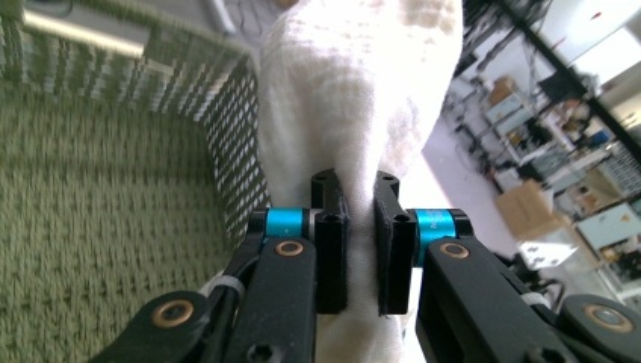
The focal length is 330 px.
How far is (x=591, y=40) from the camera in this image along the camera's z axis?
4136 millimetres

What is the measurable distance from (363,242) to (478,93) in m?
4.453

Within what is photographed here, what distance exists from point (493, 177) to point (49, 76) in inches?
145.30

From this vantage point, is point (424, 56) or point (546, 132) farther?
point (546, 132)

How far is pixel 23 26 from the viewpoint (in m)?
0.256

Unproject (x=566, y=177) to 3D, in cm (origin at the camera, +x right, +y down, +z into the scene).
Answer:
(238.6, -3.9, 316.3)

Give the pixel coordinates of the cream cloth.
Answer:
(356, 91)

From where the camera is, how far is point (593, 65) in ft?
13.934

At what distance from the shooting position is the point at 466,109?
13.076 ft

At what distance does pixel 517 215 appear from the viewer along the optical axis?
2.846m

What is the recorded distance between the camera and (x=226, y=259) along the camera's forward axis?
1.039ft

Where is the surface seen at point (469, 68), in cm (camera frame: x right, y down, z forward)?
(178.7, -135.6, 392.4)

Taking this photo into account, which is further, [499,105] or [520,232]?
[499,105]

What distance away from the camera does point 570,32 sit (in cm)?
419.9

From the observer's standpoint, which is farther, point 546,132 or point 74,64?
point 546,132

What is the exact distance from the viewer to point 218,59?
32.9cm

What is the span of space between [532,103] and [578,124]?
2.041ft

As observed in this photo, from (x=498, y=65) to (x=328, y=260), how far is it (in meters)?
4.503
